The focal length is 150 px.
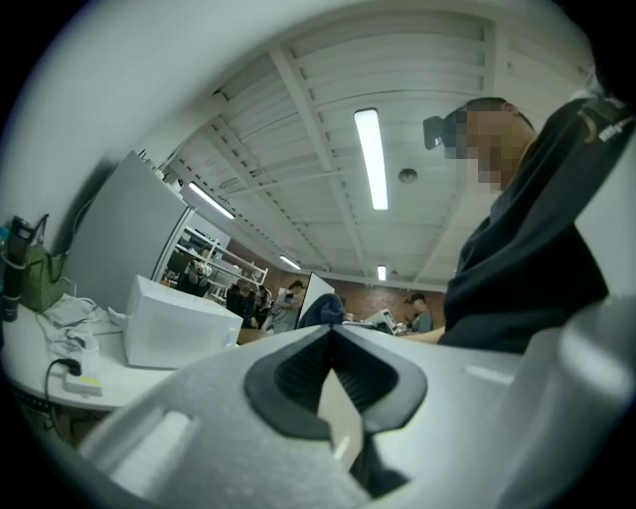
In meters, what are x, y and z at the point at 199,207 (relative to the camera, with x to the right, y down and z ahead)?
(-3.093, -1.154, 3.065)

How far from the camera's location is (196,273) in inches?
66.82

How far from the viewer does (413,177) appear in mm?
1282

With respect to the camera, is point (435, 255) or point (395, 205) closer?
point (395, 205)

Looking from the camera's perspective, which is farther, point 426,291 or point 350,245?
point 426,291

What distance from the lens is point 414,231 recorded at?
2.647 meters

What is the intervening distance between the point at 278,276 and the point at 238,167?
351.1 centimetres

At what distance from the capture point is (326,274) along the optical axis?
5139mm

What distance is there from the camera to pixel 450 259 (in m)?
3.073

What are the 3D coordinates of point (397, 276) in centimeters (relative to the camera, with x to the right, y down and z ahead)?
(248.2, 79.3, 472.1)

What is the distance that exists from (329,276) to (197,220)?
4.437 metres

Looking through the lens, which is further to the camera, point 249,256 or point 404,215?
point 249,256

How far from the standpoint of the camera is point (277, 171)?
7.131 ft

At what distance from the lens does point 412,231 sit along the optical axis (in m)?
2.664

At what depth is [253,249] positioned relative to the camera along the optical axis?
434.5 centimetres

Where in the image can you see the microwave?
[179, 329]

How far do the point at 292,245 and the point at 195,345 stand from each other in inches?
165.53

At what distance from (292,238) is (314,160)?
2.488 meters
